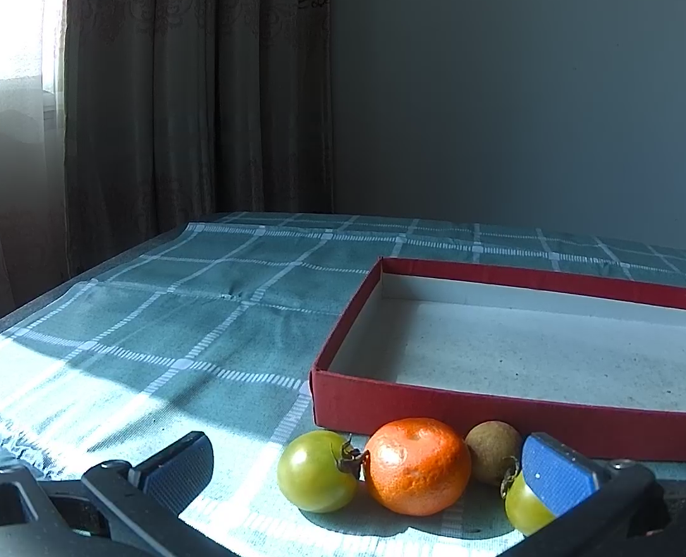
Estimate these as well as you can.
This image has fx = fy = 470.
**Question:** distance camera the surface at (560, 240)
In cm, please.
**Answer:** Around 59.3 centimetres.

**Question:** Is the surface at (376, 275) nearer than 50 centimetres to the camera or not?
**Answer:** Yes.

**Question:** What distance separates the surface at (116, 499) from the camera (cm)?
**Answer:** Around 7.6 centimetres.

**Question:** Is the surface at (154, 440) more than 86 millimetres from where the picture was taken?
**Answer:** Yes.

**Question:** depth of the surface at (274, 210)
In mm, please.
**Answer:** Around 1273 millimetres.

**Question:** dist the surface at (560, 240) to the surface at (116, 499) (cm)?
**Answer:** Around 62.6 centimetres.

